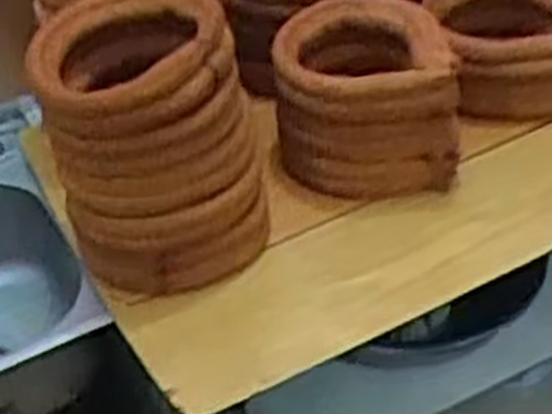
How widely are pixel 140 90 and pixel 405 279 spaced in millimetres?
359

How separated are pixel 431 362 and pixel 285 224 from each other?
298 millimetres

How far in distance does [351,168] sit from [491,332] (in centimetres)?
29.4

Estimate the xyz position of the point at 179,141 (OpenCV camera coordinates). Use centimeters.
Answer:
(-9.3, -6.2, 100.4)

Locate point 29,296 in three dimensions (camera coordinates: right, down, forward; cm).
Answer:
(-33.7, 12.2, 141.9)

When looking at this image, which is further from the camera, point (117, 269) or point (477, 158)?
point (477, 158)

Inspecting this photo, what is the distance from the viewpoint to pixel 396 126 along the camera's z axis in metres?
1.136

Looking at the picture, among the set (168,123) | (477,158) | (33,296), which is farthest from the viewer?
(33,296)

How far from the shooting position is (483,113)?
1241 mm

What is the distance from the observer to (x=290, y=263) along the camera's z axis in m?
1.150

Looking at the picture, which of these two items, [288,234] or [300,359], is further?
[288,234]

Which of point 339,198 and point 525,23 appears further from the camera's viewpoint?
point 525,23

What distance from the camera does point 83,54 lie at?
1092 millimetres

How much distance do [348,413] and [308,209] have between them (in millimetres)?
281

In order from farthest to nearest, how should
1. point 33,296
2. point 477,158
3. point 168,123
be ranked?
point 33,296 → point 477,158 → point 168,123

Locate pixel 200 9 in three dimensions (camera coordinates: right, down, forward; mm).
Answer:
(-78, -203, 1084)

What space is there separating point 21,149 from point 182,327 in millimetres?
395

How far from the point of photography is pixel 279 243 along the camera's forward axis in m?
1.153

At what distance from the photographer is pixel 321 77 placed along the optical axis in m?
1.161

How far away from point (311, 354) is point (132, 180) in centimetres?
24.5

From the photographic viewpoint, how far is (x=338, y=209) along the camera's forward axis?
3.900ft

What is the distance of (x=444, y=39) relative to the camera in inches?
49.35

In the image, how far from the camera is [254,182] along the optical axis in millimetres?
1112
